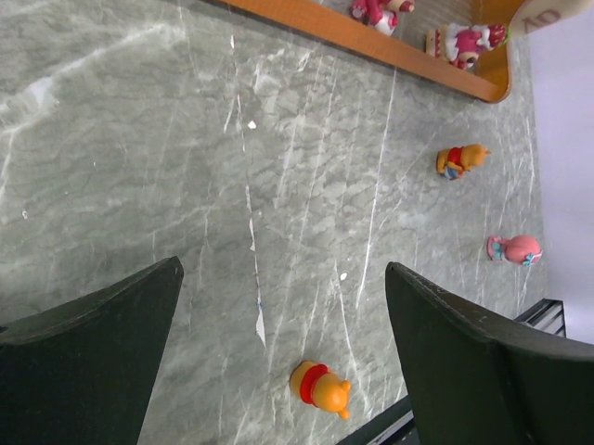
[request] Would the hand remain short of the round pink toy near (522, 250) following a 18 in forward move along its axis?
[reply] No
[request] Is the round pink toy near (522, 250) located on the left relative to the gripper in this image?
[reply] No
